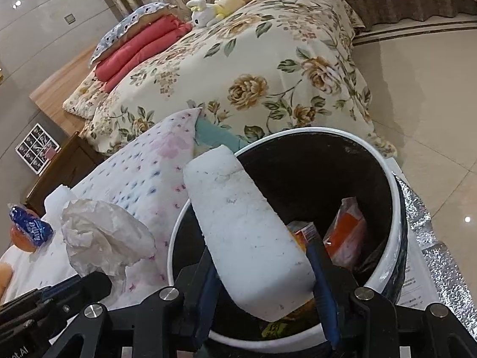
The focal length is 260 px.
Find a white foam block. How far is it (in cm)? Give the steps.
Location: (249, 238)
Edge pixels: (211, 255), (276, 213)
Apparent size = sqrt((276 - 211)^2 + (255 - 213)^2) = 77 px
Physical size ≈ 2.8 cm
Distance = focal length * physical size / apparent size = 260 * 2.8 / 77 = 9.5 cm
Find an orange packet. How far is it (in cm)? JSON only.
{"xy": [347, 225], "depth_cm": 25.4}
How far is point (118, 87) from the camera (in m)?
1.149
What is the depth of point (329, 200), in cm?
28.5
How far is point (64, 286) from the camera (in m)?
0.126
